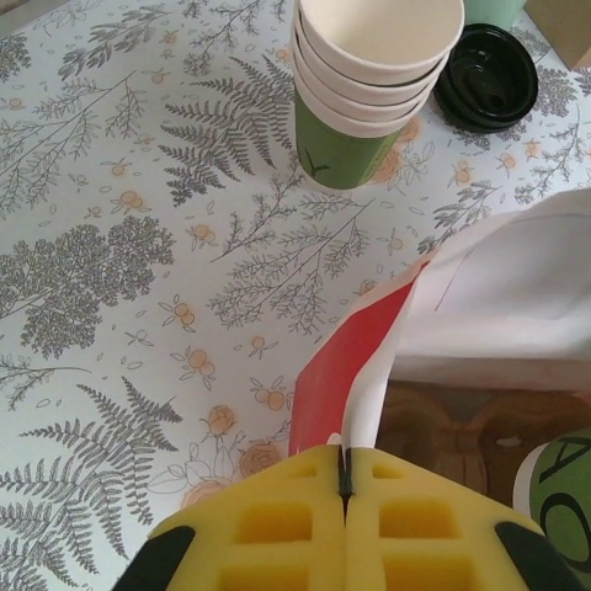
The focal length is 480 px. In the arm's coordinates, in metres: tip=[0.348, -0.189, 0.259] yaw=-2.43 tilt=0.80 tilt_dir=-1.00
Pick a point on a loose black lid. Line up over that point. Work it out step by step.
Loose black lid: at (485, 74)
Where the gripper would land: (289, 465)
Gap right in the picture ≈ 0.163 m
Gap up in the picture ≈ 0.322 m
Picture right, in the arm's axes = (cos(yaw), sin(yaw)) = (cos(-2.43), sin(-2.43)) = (-0.757, -0.653)
Picture up, in the arm's axes = (-sin(yaw), cos(yaw)) = (0.653, -0.757)
Move = gap right · picture right + gap up · picture up = 0.163 · (-0.757, -0.653) + 0.322 · (0.653, -0.757) = (0.087, -0.350) m
Target = tip + move = (0.348, -0.189) + (0.087, -0.350) = (0.435, -0.539) m
Length of the move = √(0.087² + (-0.350)²) = 0.361 m
Lined up before moving (within 0.02 m)? 0.361 ≥ 0.02, so no
